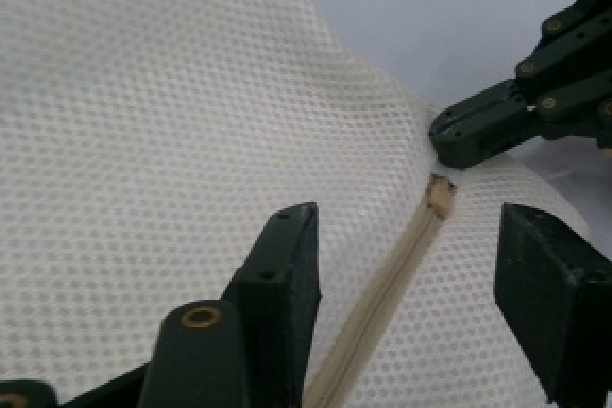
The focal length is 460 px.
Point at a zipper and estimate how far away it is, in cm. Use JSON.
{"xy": [370, 319], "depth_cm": 16.1}
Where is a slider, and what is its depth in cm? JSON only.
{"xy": [436, 194], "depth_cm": 19.3}
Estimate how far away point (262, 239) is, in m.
0.09
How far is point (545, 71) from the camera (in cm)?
18.6
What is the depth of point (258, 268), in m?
0.08
